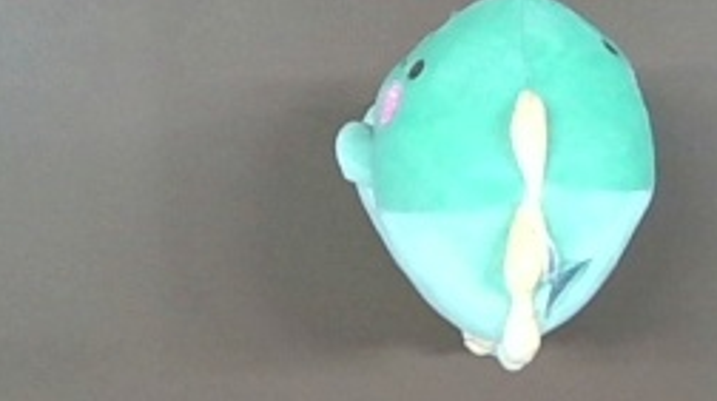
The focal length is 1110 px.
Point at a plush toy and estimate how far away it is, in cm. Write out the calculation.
Position in the image: (496, 157)
Edges: (405, 271), (623, 54)
Size in the image = sqrt((623 - 405)^2 + (271 - 54)^2) = 308 px
Real size ≈ 11.1 cm
Depth = focal length * real size / size in the image = 1110 * 11.1 / 308 = 40.0 cm
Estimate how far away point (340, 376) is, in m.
0.557
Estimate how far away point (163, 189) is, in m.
0.546
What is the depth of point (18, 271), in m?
0.553
